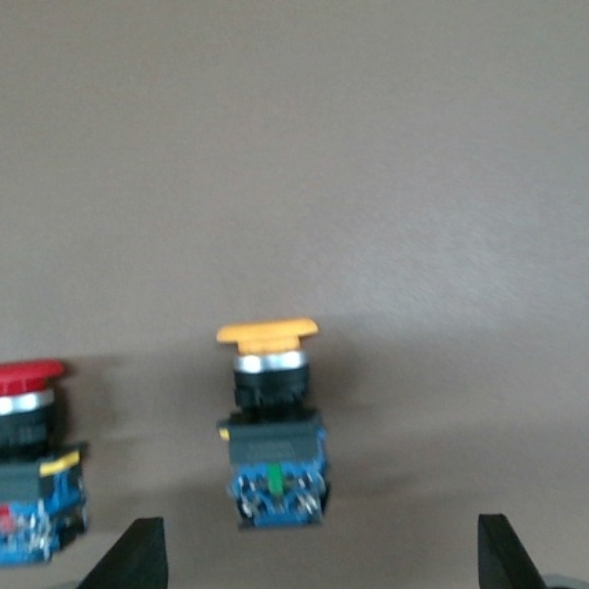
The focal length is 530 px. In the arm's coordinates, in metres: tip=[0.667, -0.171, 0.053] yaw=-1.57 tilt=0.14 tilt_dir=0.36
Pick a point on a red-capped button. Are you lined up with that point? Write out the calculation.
Red-capped button: pixel (6, 379)
Where the gripper would land: (338, 473)
Error right in the picture ~ -0.125 m
Error up in the picture ~ 0.044 m
Picture right, in the arm's axes = (cos(yaw), sin(yaw)) = (cos(-1.57), sin(-1.57)) = (0.001, -1.000)
Picture up, in the arm's axes = (-sin(yaw), cos(yaw)) = (1.000, 0.001)
Move = error right * picture right + error up * picture up = -0.125 * (0.001, -1.000) + 0.044 * (1.000, 0.001) = (0.044, 0.125) m
Goal = tip + move = (0.667, -0.171) + (0.044, 0.125) = (0.711, -0.046) m
Distance to move = sqrt(0.044**2 + 0.125**2) = 0.133 m
Lined up (within 0.02 m)? 0.133 >= 0.02, so no
